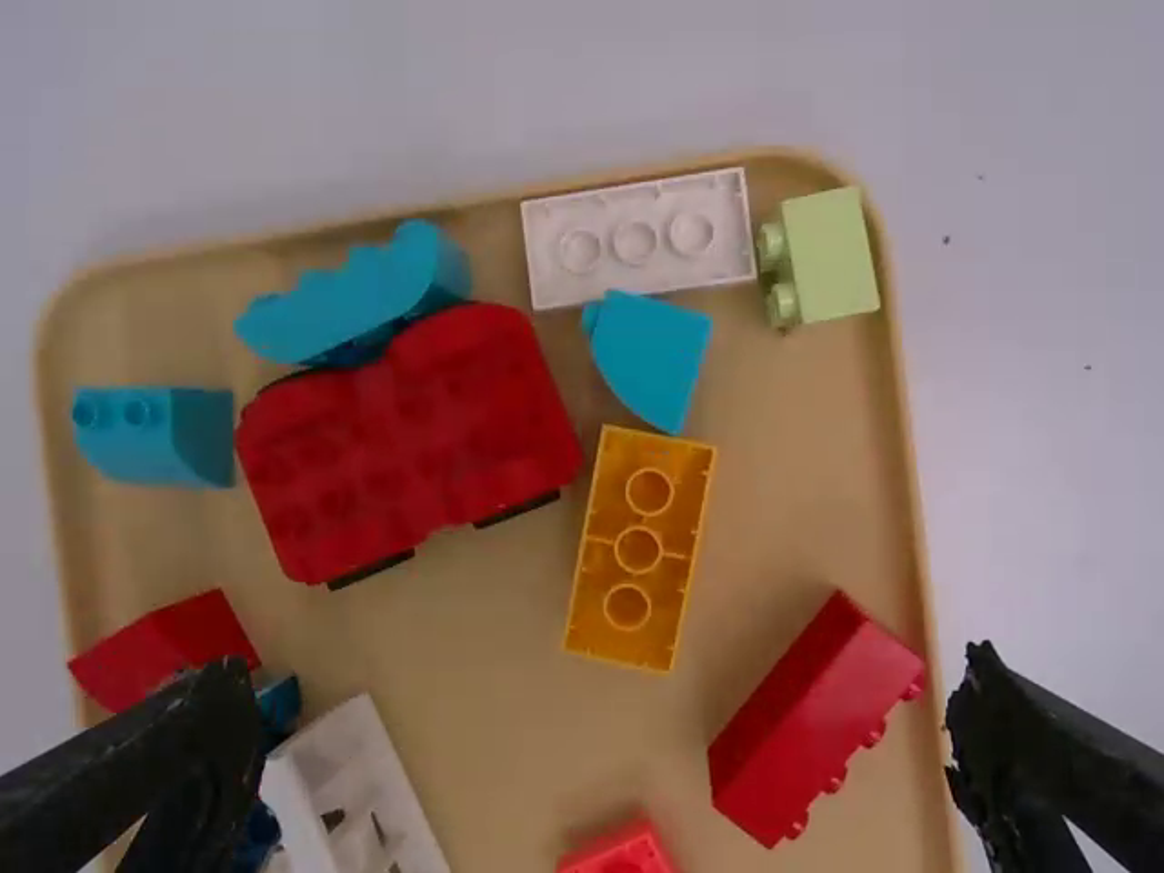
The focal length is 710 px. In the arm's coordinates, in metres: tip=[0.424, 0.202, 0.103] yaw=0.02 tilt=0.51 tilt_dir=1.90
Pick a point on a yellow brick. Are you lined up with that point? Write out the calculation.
Yellow brick: at (639, 548)
Spot straight below the gripper: (665, 577)
Error right in the image: about -0.007 m
Error up in the image: about 0.008 m
Image right, in the arm's axes = (cos(yaw), sin(yaw)) = (cos(0.02), sin(0.02)) = (1.000, 0.020)
Image up, in the arm's axes = (-sin(yaw), cos(yaw)) = (-0.020, 1.000)
Move = error right * image right + error up * image up = -0.007 * (1.000, 0.020) + 0.008 * (-0.020, 1.000) = (-0.007, 0.008) m
Goal = tip + move = (0.424, 0.202) + (-0.007, 0.008) = (0.417, 0.210) m
Length of the move = sqrt((-0.007)^2 + 0.008^2) = 0.011 m
Lined up (within 0.02 m)? 0.011 < 0.02, so yes
